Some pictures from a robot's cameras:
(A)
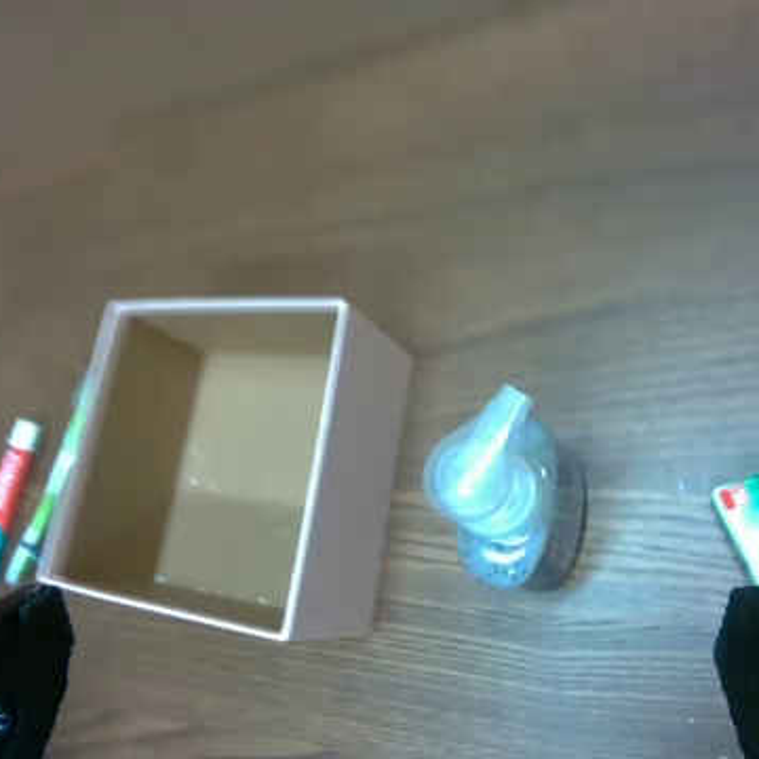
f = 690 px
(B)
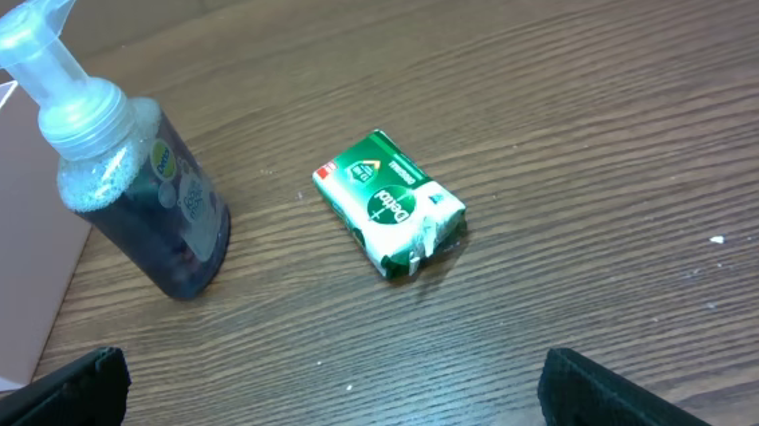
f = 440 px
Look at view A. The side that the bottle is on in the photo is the right.
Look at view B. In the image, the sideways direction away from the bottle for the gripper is right.
